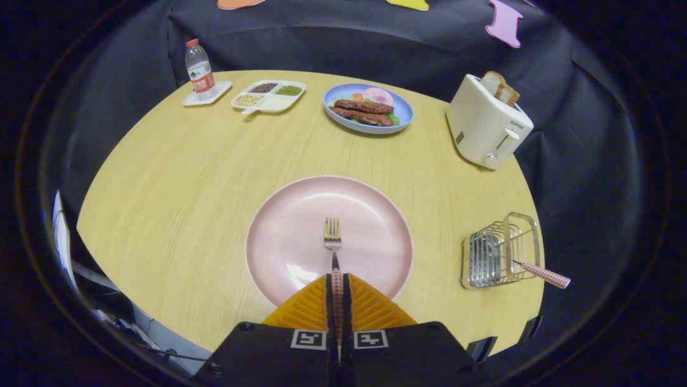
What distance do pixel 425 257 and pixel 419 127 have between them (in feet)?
1.080

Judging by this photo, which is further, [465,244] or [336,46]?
[336,46]

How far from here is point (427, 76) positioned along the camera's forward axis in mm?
538

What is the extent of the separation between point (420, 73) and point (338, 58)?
0.286 metres

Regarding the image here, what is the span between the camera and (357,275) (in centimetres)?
22.2

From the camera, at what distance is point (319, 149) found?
0.337m

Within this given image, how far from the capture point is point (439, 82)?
1.800ft

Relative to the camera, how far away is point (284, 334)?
61mm

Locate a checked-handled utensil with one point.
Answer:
[542, 274]

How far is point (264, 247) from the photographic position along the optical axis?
22.3cm

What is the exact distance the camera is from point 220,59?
0.501 m

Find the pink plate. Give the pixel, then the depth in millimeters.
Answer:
[289,235], 240 millimeters

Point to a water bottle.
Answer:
(199,69)

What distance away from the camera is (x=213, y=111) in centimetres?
37.1

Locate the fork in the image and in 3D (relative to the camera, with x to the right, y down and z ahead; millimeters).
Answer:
(332, 239), at (-13, 64, 240)

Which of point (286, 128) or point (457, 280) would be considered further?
point (286, 128)

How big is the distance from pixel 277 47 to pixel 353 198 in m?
0.672

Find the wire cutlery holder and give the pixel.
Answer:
(493, 254)

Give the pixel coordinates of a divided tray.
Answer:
(267, 95)

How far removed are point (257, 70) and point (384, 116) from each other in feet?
1.683

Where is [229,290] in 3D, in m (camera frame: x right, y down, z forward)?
(-0.140, 0.137, 0.191)

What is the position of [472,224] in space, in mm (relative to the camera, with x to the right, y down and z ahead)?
(216, 60, 286)

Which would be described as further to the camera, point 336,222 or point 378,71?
point 378,71
